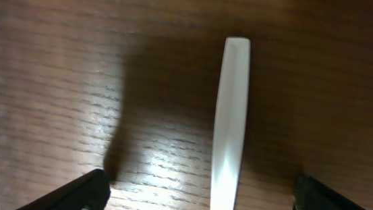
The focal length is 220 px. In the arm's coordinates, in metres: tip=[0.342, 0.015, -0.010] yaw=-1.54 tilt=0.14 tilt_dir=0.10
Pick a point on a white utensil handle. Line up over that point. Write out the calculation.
White utensil handle: pixel (230, 124)
Going straight down, the gripper lands at: (199, 183)
Offset right in the picture ≈ 0.013 m
Offset up in the picture ≈ 0.030 m
Picture right, in the arm's axes = (cos(yaw), sin(yaw)) = (cos(-1.54), sin(-1.54)) = (0.031, -1.000)
Picture up, in the arm's axes = (-sin(yaw), cos(yaw)) = (1.000, 0.031)
Move = offset right × picture right + offset up × picture up = 0.013 × (0.031, -1.000) + 0.030 × (1.000, 0.031) = (0.030, -0.012) m
New position = tip + move = (0.342, 0.015) + (0.030, -0.012) = (0.372, 0.003) m
Length of the move = √(0.030² + (-0.012)²) = 0.032 m
Lined up before the move (within 0.02 m)? 0.032 ≥ 0.02, so no
